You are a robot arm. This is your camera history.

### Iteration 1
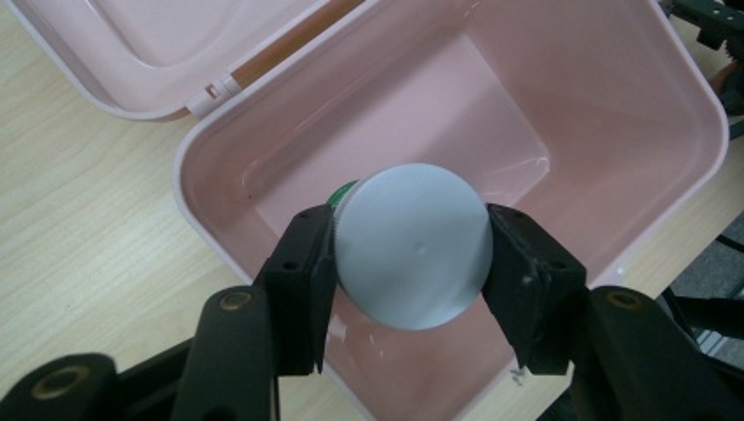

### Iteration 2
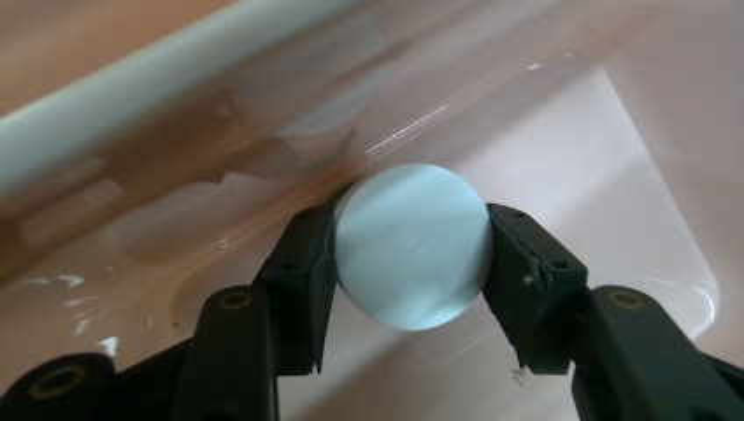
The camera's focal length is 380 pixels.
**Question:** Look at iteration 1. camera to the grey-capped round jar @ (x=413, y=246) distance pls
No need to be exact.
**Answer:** The grey-capped round jar @ (x=413, y=246) is at a depth of 9 centimetres.

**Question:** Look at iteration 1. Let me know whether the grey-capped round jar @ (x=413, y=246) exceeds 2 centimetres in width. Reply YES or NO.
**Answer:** YES

